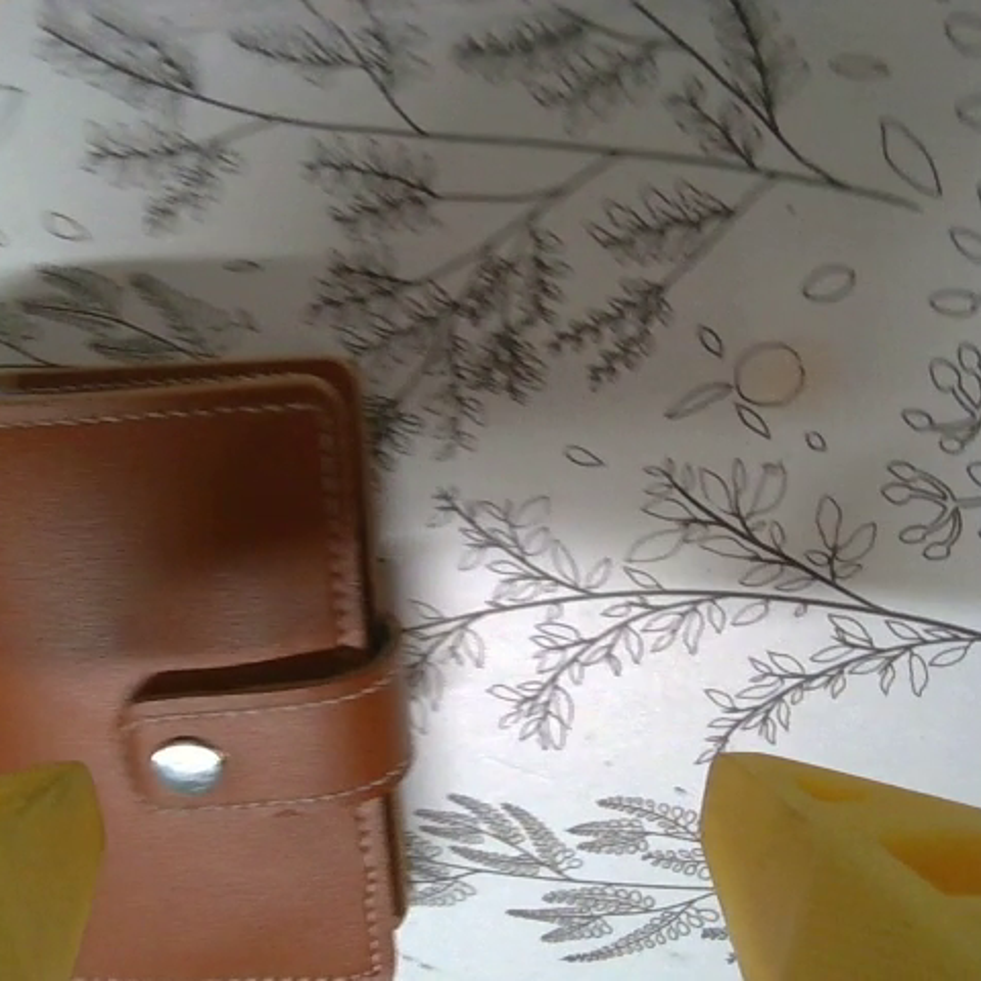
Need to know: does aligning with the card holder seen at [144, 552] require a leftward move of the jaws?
yes

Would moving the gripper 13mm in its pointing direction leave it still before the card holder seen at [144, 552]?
yes

